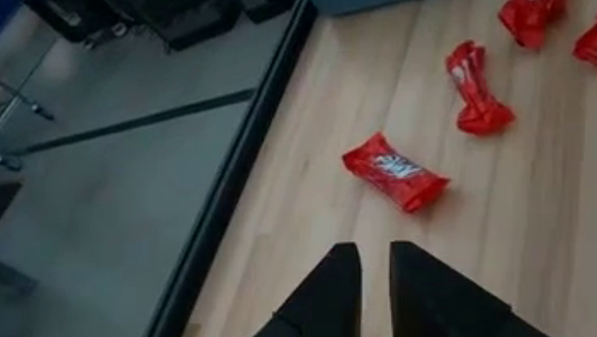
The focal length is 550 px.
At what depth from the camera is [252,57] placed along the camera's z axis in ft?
8.324

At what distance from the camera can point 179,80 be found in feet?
9.427

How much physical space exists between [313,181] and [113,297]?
72.39 inches

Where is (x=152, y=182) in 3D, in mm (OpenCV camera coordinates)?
(-633, 63, 2413)

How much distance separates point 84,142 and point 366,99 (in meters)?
2.986

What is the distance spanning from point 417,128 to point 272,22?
2346mm

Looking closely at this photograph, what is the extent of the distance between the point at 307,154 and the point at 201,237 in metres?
0.110

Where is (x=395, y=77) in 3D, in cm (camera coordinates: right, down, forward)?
(7.9, -7.4, 44.8)

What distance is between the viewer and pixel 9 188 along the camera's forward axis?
11.308 feet

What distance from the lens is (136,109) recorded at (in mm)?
2982

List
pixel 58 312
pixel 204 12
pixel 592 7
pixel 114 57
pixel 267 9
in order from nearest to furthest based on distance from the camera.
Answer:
pixel 592 7
pixel 58 312
pixel 267 9
pixel 204 12
pixel 114 57

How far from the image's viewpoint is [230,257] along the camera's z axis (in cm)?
43.9

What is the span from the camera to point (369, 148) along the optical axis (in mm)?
392

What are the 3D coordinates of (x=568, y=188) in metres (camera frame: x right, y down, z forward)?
(0.149, 0.011, 0.297)

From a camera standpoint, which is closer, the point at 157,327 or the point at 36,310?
the point at 157,327

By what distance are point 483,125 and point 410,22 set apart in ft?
0.550

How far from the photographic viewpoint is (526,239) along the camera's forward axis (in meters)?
0.295

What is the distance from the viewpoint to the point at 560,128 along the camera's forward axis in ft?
1.060

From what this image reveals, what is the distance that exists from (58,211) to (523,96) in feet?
9.227

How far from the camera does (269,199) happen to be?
452 millimetres

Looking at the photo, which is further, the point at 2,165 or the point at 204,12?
the point at 2,165

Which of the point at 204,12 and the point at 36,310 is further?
the point at 204,12

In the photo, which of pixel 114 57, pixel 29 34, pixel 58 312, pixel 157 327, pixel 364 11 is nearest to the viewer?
pixel 157 327
